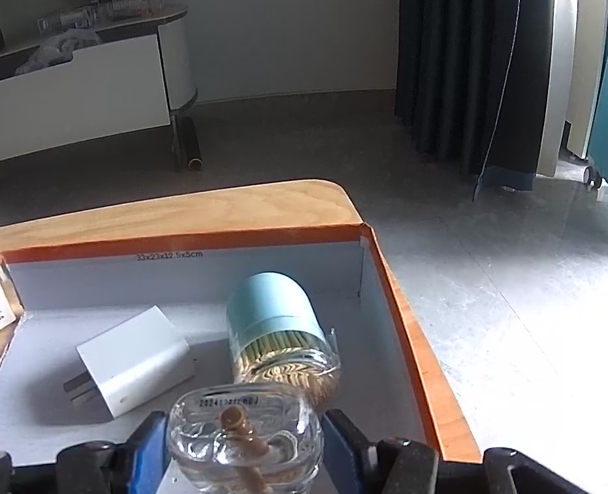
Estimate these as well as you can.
Let me know how far beyond the spot at pixel <8, 240> the spot at pixel <473, 248> sits along the viewing direction. Use metres.

0.635

How far apart are the spot at pixel <8, 240> and the toothpick jar @ <283, 334> in real space, point to point? Use metres.

0.289

So how far away from us is the toothpick jar @ <283, 334> in this picture? Use metres.

0.207

how far away is the spot at pixel <416, 225> from the camera in this shot
Use metres.

1.064

How much distance separates the camera from the spot at pixel <448, 162>? Use metres.

1.322

Quick one: depth of the spot at pixel <562, 145>? Use metres.

1.475

